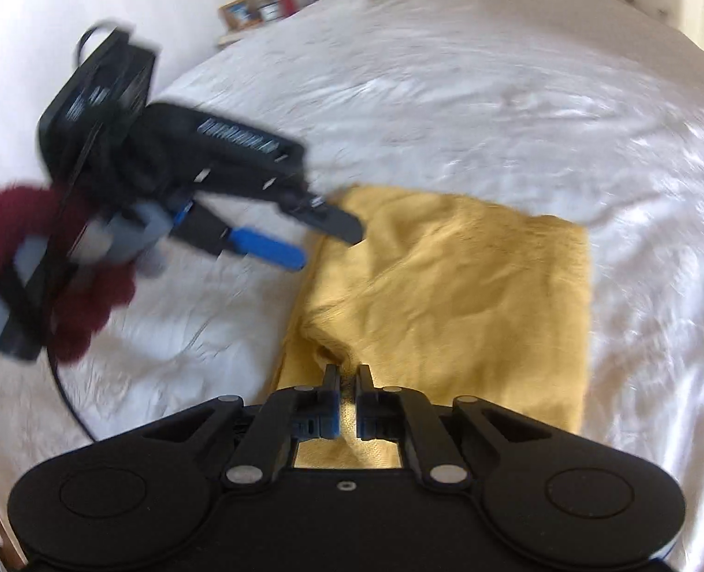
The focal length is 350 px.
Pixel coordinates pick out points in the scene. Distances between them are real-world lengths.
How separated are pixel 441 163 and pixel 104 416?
0.40m

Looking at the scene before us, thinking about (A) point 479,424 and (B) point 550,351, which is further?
(B) point 550,351

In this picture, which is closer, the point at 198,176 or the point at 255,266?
the point at 198,176

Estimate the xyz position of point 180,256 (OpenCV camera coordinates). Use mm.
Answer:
(-172, -30, 317)

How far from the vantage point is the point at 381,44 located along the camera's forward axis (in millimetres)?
582

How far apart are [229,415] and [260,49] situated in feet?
2.75

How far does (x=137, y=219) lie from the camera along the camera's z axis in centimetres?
14.5

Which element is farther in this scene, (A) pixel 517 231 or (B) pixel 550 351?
(A) pixel 517 231

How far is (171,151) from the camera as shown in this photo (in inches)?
5.18

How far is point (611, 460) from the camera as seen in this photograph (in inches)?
1.89

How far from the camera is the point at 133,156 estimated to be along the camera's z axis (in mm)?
128

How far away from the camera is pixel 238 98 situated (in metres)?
0.53

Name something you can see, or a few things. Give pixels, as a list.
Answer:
- black cable [66, 398]
- dark red glove [13, 214]

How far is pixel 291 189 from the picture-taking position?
0.16m

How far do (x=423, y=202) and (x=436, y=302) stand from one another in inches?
3.85

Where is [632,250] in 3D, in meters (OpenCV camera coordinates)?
(0.256, -0.034, 0.238)

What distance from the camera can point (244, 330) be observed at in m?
0.26

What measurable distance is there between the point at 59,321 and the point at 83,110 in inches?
3.93
